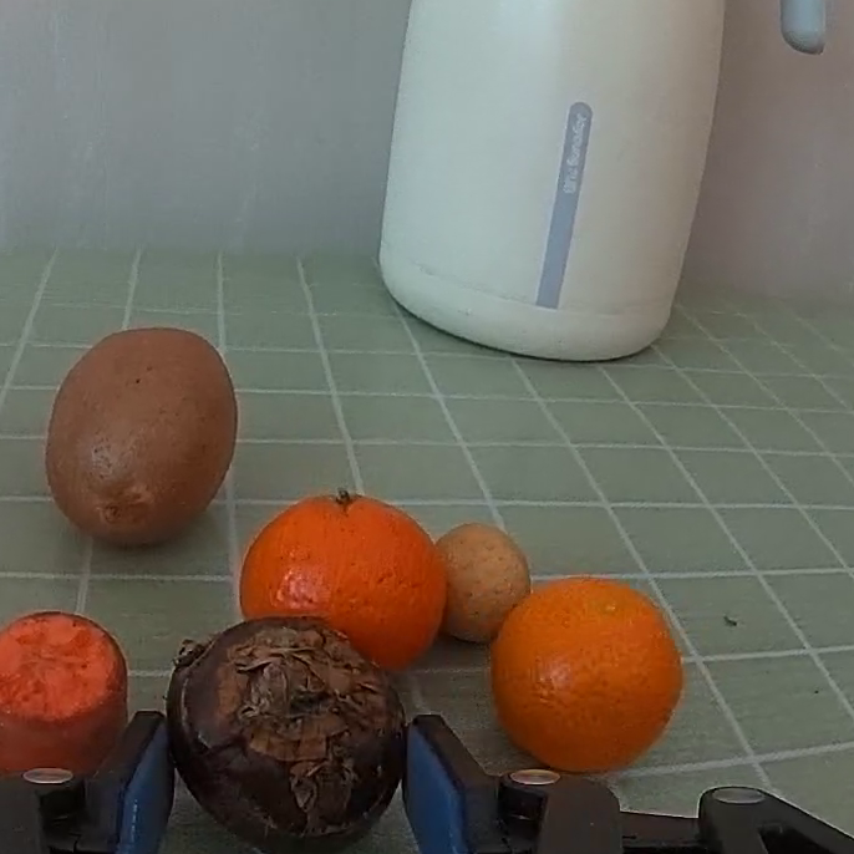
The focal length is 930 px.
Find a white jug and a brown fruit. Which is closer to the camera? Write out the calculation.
White jug: at (564, 15), depth ≈ 27.4 cm
Brown fruit: at (142, 420), depth ≈ 20.6 cm
Compare the depths: 20.6 < 27.4
Closer: brown fruit
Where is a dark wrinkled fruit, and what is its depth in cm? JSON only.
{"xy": [288, 728], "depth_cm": 12.6}
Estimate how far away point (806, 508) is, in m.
0.27
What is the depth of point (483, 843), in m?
0.10
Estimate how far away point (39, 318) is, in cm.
33.9
